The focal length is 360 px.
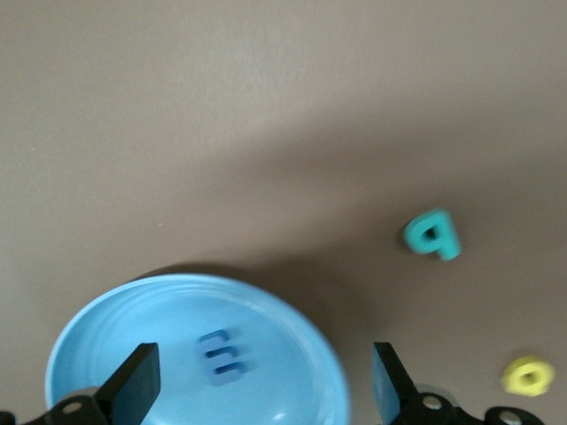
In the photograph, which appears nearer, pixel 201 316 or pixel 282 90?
pixel 282 90

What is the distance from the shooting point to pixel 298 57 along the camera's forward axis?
0.651 ft

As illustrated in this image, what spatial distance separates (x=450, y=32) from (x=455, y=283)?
15.0 centimetres

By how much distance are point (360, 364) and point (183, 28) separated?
238 mm

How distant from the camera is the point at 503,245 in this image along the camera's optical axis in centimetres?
22.2

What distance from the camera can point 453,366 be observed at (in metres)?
0.246

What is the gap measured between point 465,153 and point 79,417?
21.6 centimetres

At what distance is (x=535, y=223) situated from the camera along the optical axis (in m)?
0.217

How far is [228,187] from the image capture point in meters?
0.219

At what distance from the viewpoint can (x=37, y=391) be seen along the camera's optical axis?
10.41 inches

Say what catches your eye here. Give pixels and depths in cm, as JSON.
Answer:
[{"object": "blue plate", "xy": [296, 332], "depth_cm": 22.6}]

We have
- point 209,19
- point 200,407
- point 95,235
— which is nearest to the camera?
point 209,19

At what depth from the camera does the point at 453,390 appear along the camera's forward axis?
251mm

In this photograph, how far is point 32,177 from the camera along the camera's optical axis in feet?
0.731

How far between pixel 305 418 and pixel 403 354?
0.266 ft

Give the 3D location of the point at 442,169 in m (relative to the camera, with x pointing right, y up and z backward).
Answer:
(0.094, 0.025, -0.211)

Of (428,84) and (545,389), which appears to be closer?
(428,84)

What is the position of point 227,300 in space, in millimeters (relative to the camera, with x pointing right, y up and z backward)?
(-35, -56, -230)
